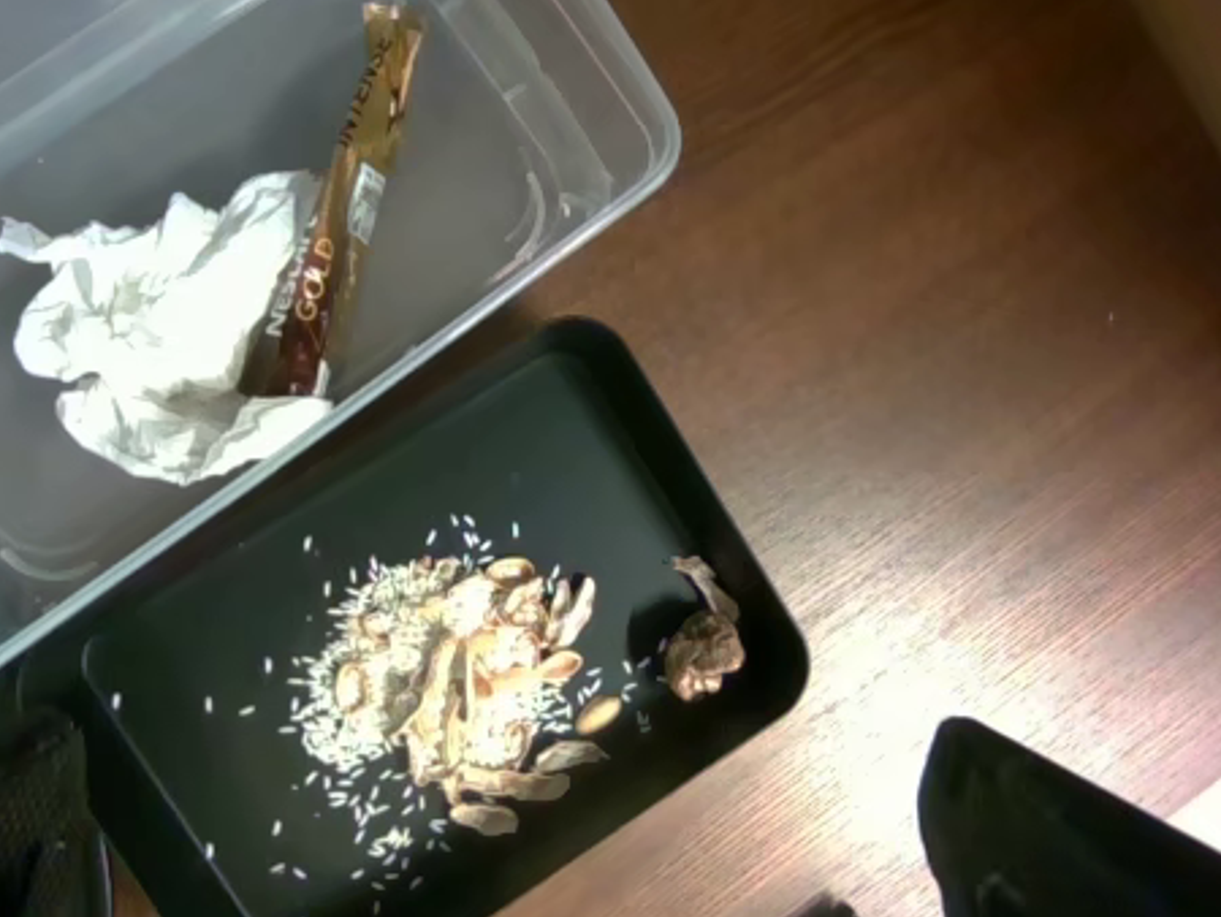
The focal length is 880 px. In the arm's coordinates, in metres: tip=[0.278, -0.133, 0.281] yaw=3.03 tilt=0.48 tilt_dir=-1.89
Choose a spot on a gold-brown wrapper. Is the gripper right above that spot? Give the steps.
Gold-brown wrapper: pixel (297, 348)
Where the gripper would land: (427, 546)
Offset right in the image ≈ -0.051 m
Offset up in the image ≈ 0.079 m
Image right, in the arm's axes = (cos(yaw), sin(yaw)) = (cos(3.03), sin(3.03)) = (-0.994, 0.111)
Image up, in the arm's axes = (-sin(yaw), cos(yaw)) = (-0.111, -0.994)
Move = offset right * image right + offset up * image up = -0.051 * (-0.994, 0.111) + 0.079 * (-0.111, -0.994) = (0.042, -0.084) m
Goal = tip + move = (0.278, -0.133) + (0.042, -0.084) = (0.320, -0.217) m
Distance to move = sqrt(0.042^2 + (-0.084)^2) = 0.094 m
Lined up (within 0.02 m)? 0.094 >= 0.02, so no
